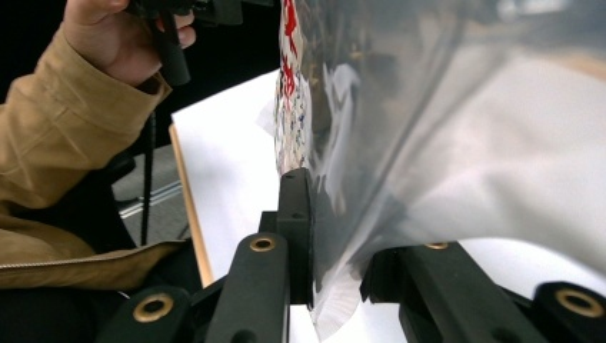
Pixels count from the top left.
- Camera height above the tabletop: 270mm.
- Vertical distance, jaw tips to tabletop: 182mm.
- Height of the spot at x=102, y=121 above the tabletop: 123mm.
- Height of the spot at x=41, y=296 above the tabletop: 33mm.
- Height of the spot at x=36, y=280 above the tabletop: 44mm.
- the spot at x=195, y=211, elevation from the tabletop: 0mm.
